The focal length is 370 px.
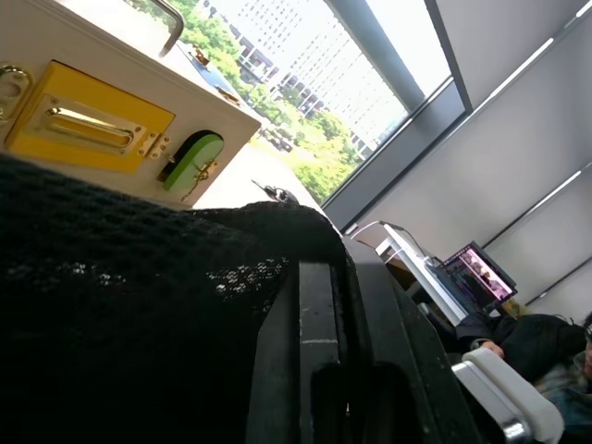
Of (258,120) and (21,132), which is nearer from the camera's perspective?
(21,132)

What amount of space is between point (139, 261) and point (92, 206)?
0.02 metres

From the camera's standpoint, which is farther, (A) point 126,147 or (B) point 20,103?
(A) point 126,147

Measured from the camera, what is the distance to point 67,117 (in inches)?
9.52

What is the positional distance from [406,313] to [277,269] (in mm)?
34

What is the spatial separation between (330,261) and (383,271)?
1.3 centimetres

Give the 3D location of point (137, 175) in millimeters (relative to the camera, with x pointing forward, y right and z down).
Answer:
(330, -141, -53)

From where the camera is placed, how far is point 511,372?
0.16 metres

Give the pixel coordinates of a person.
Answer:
[519,332]

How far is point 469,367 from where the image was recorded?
161 mm

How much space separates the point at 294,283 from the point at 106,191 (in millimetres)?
57

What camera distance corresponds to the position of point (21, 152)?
24.1 cm

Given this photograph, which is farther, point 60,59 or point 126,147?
point 126,147

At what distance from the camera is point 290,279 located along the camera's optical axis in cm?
7.9

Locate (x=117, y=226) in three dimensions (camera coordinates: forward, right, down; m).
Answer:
(0.090, -0.043, -0.002)

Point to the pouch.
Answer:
(111, 314)

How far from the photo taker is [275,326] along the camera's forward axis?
68 mm

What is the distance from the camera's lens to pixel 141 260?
0.288 feet

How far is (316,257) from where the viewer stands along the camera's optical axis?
3.42 inches
